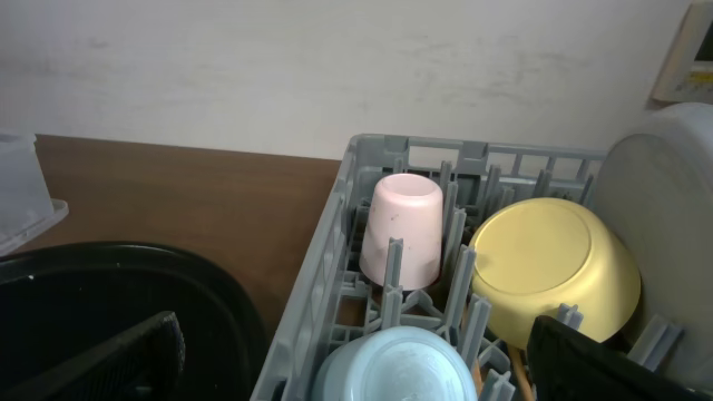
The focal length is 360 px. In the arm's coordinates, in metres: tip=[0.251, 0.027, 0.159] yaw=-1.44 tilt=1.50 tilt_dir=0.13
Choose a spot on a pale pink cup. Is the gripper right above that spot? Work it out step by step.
Pale pink cup: pixel (407, 202)
Where the gripper would land: below the image
Offset right in the image ≈ 0.044 m
Offset up in the image ≈ 0.189 m
Image right, in the arm's axes = (cos(yaw), sin(yaw)) = (cos(-1.44), sin(-1.44)) = (0.130, -0.991)
Image up, in the arm's axes = (-sin(yaw), cos(yaw)) = (0.991, 0.130)
Move = offset right × image right + offset up × image up = 0.044 × (0.130, -0.991) + 0.189 × (0.991, 0.130) = (0.193, -0.019) m
New position = tip + move = (0.251, 0.027) + (0.193, -0.019) = (0.444, 0.008) m
Length of the move = √(0.193² + (-0.019)²) = 0.194 m
Lined up (within 0.02 m)? 0.194 ≥ 0.02, so no
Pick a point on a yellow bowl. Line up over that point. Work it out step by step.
Yellow bowl: pixel (553, 261)
Where the gripper would land: below the image
Offset right in the image ≈ 0.142 m
Offset up in the image ≈ 0.136 m
Image right, in the arm's axes = (cos(yaw), sin(yaw)) = (cos(-1.44), sin(-1.44)) = (0.130, -0.991)
Image up, in the arm's axes = (-sin(yaw), cos(yaw)) = (0.991, 0.130)
Move = offset right × image right + offset up × image up = 0.142 × (0.130, -0.991) + 0.136 × (0.991, 0.130) = (0.153, -0.123) m
New position = tip + move = (0.251, 0.027) + (0.153, -0.123) = (0.404, -0.096) m
Length of the move = √(0.153² + (-0.123)²) = 0.196 m
Lined up to begin with (within 0.02 m)? 0.196 ≥ 0.02, so no
